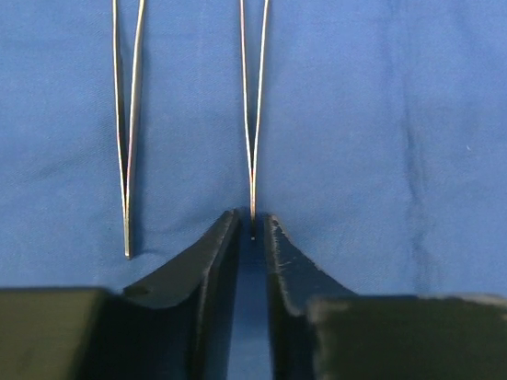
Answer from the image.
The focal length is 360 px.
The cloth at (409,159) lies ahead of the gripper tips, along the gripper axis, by 2.0cm.
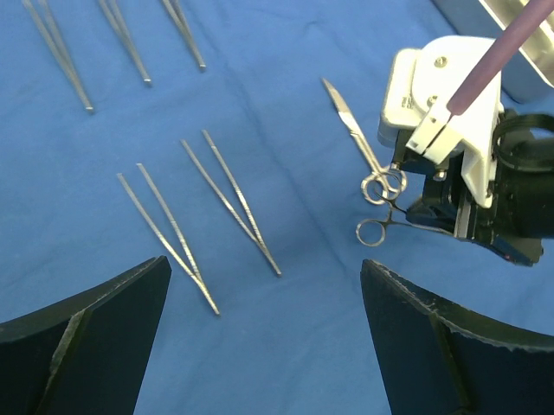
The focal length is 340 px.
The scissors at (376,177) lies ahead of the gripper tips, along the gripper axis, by 16.1cm.
